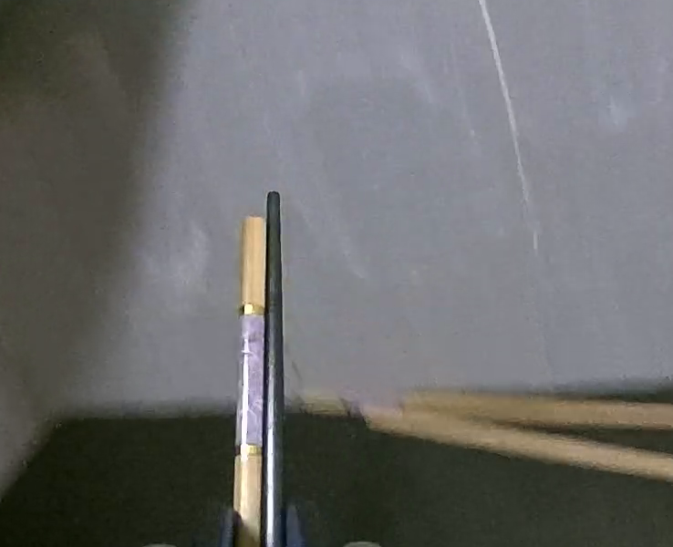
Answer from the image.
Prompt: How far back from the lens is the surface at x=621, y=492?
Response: Looks like 28.9 cm.

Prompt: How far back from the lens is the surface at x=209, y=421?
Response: Looks like 43.8 cm.

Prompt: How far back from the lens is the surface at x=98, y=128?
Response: Looks like 36.5 cm.

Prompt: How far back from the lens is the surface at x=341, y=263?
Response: Looks like 37.2 cm.

